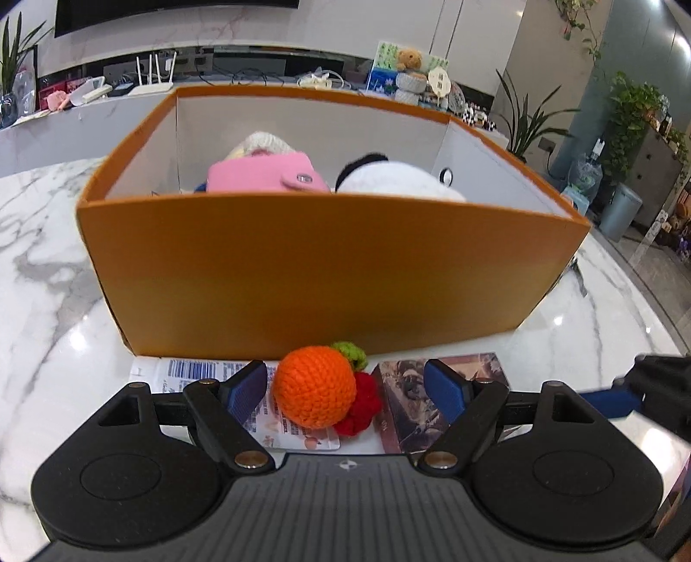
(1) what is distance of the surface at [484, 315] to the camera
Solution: 8.1 inches.
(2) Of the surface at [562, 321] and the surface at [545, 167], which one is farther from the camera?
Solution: The surface at [545, 167].
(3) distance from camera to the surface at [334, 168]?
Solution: 12.2 inches.
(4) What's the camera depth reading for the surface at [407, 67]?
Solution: 47.6 inches.
